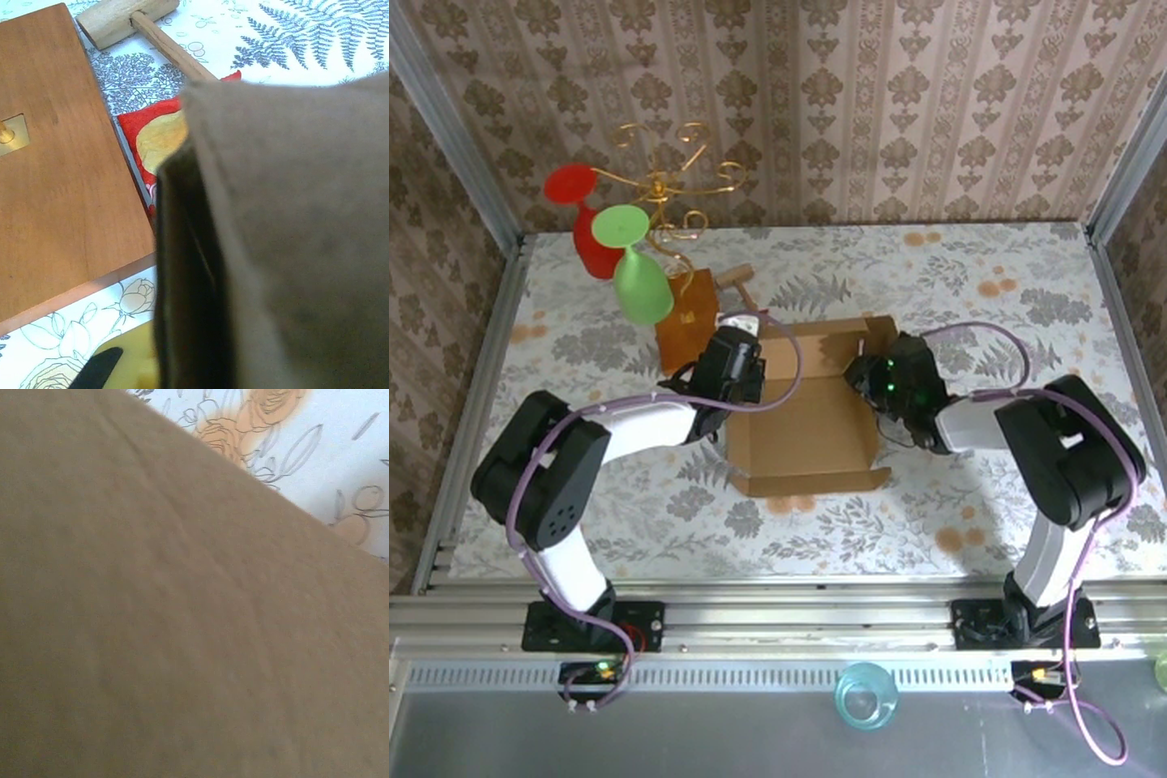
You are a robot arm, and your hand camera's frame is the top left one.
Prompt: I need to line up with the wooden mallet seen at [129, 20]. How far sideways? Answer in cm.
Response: left 7.0

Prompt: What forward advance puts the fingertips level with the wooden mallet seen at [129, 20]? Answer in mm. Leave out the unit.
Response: 184

